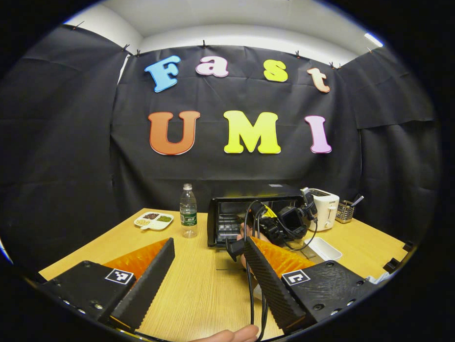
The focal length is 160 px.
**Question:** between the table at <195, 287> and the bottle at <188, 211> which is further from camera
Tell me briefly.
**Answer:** For the table at <195, 287> versus the bottle at <188, 211>, the deeper object is the bottle.

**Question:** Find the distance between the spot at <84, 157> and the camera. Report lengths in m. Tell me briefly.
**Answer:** The depth of the spot at <84, 157> is 0.548 metres.

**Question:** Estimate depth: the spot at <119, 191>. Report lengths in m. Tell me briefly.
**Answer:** In this image, the depth of the spot at <119, 191> is roughly 0.783 metres.

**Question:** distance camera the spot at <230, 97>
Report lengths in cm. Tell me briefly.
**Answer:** The distance from the camera to the spot at <230, 97> is 86.3 centimetres.

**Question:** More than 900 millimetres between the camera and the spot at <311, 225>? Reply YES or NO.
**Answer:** NO

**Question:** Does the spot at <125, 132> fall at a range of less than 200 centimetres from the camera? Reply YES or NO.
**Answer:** YES

